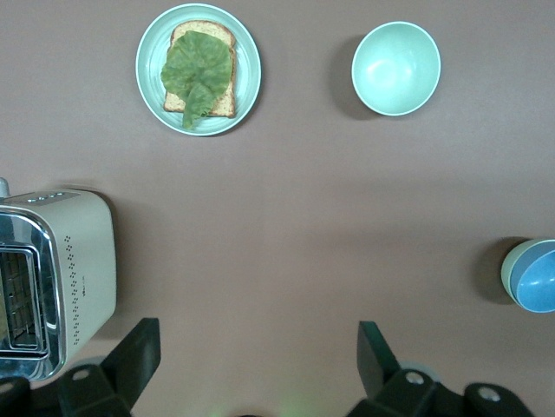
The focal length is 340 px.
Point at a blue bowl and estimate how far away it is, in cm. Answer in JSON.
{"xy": [537, 280], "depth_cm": 58.9}
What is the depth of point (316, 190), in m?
0.596
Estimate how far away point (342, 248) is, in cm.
61.9
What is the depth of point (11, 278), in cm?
45.1
